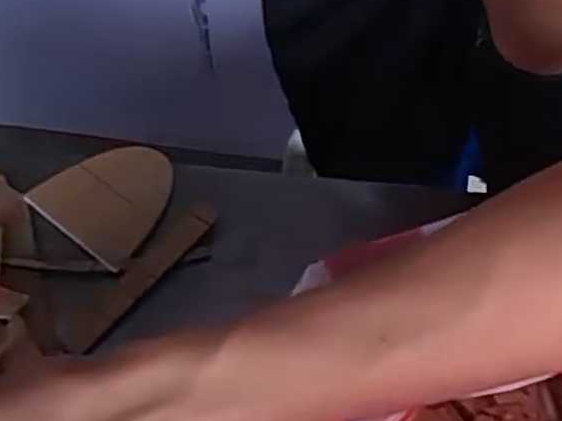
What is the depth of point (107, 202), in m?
0.464
